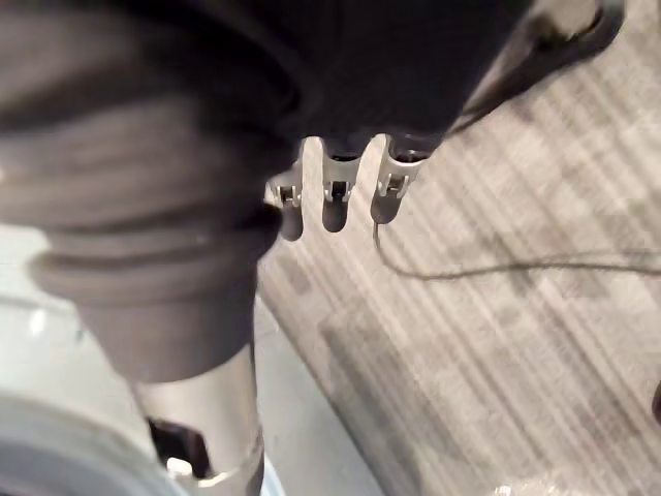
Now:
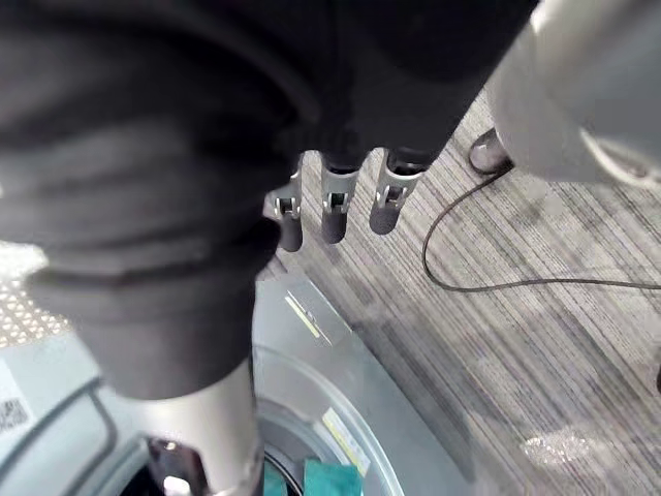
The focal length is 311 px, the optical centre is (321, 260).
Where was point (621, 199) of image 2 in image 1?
[625, 159]
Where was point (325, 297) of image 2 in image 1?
hidden
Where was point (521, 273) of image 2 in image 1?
[495, 255]
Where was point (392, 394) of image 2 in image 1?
[319, 415]
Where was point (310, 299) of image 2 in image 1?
hidden
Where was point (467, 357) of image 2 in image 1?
[421, 367]
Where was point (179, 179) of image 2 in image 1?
on the gripper
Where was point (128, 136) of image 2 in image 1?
on the gripper
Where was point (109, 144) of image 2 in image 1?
on the gripper
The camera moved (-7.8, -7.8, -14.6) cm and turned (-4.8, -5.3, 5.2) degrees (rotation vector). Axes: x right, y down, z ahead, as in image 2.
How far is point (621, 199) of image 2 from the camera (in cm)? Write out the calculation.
Same point in image 1: (625, 159)
Lens distortion: small
Without the rotation = (625, 159) rotated by (4.8, 5.3, -5.2) degrees = (687, 84)
Parallax in y = 84 - 199 = -115 px
Pixels from centre = 84 - 260 = -176 px
Depth = (focal length * move down - pixels from centre * move ahead) / parallax = (311 * (-7.8) - (-176) * (-14.6)) / (-115) = (-2425.8 - 2569.6) / (-115) = -4995.4 / (-115) = 43.4 cm
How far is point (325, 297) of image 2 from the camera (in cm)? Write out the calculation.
Same point in image 1: hidden, so can't triangulate
Estimated depth: about 67.0 cm
